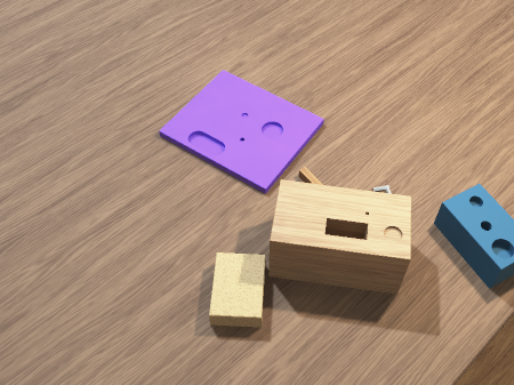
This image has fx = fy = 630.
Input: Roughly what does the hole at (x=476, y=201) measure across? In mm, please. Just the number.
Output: 16
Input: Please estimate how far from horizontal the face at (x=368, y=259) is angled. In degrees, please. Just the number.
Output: 89
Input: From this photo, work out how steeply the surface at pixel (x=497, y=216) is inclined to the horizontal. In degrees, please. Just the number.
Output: 0
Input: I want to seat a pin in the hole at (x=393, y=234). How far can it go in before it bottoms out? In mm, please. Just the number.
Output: 3
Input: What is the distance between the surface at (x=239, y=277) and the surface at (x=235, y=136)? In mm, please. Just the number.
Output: 210
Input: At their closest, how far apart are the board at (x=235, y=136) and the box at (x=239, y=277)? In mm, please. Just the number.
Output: 99
